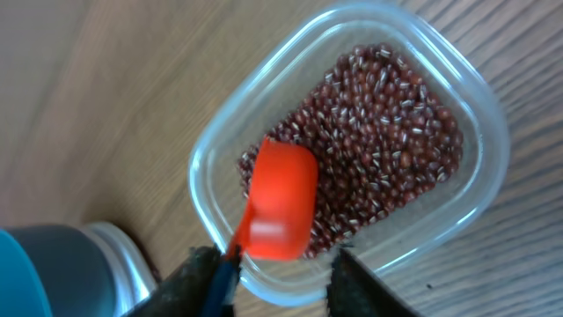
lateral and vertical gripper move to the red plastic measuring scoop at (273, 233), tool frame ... 0.003 meters to the left and 0.025 meters down
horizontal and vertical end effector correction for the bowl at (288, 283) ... 0.005 meters to the right and 0.065 meters down
